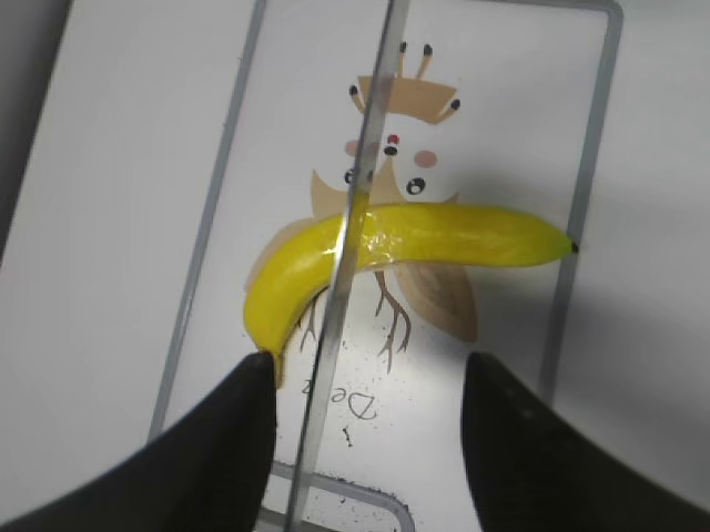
> Verify: the surface at (622, 81) has smaller depth from the camera than the surface at (68, 256). Answer in JSON.
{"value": true}
> Of the surface at (687, 380) and the surface at (213, 115), which is a longer way from the camera? Answer in JSON.
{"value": "surface at (213, 115)"}
> Check: the surface at (428, 461) nearer than 50 cm to camera? Answer in JSON.
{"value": true}
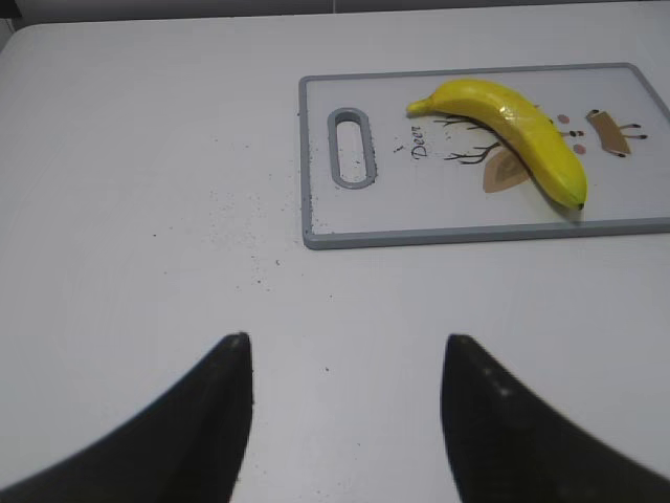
> Verify: the surface at (225, 354) has smaller depth from the camera than the surface at (230, 217). Answer in JSON.
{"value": true}
> Of the surface at (610, 226) and the surface at (204, 369), which is a longer way from the camera? Answer in JSON.
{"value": "surface at (610, 226)"}
> Check: the surface at (445, 218) nearer than 100 cm to camera? Answer in JSON.
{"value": true}
